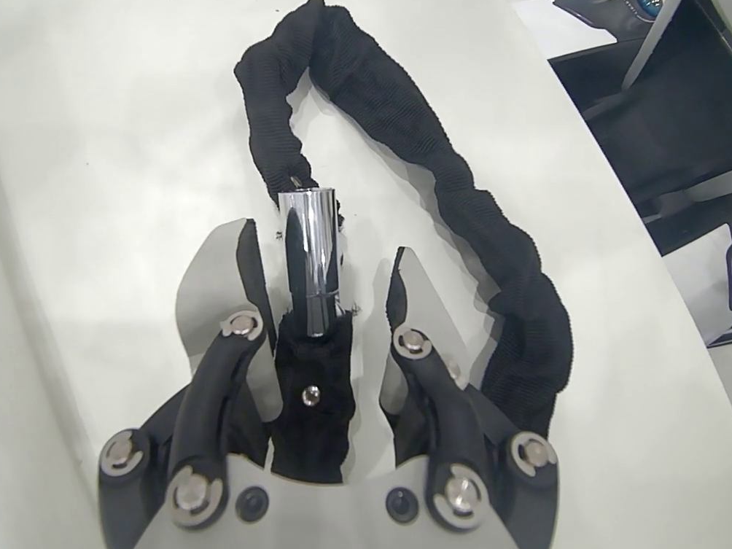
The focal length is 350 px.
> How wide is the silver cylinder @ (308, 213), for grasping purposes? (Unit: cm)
1.6 cm
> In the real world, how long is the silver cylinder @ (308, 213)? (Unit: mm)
46 mm
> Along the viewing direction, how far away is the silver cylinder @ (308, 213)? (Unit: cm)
10.8 cm
